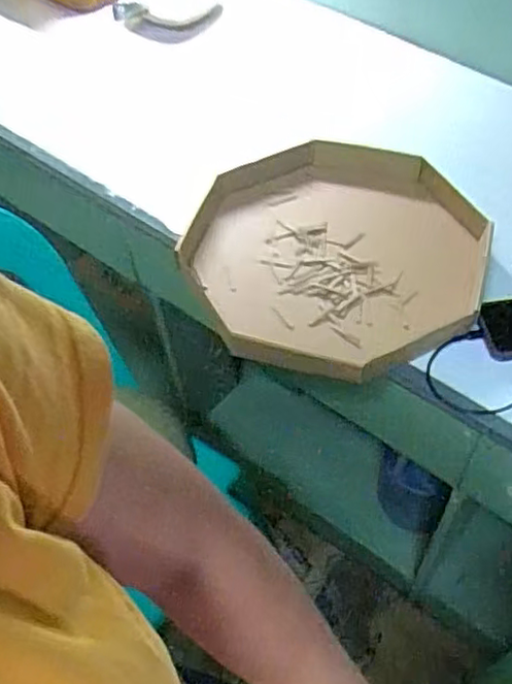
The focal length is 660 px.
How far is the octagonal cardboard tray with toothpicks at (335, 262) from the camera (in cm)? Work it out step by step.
Endpoints: (176, 256), (489, 256)
Real size ≈ 39.0 cm
Apparent size = 489 - 176 = 313 px
Depth = focal length · real size / apparent size = 660 · 39.0 / 313 = 82.2 cm
